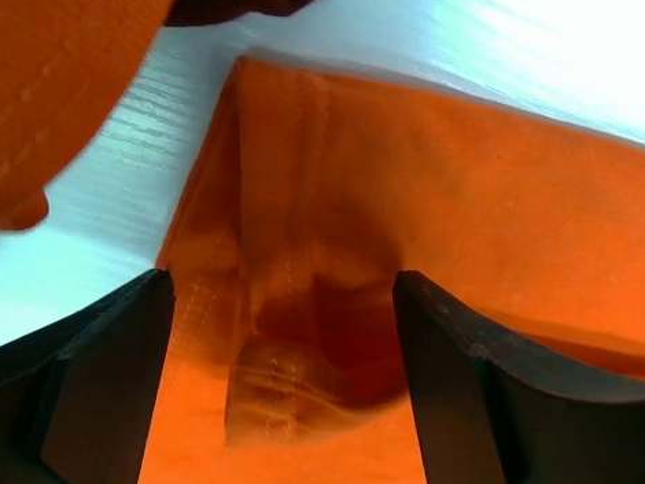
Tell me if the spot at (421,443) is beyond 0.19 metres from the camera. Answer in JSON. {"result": false}
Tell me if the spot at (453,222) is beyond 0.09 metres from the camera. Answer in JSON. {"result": true}
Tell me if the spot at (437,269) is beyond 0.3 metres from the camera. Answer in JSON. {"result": false}
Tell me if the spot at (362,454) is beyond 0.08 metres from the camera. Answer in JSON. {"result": true}
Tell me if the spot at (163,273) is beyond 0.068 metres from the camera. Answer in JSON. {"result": true}
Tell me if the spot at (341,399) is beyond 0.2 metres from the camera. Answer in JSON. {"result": false}
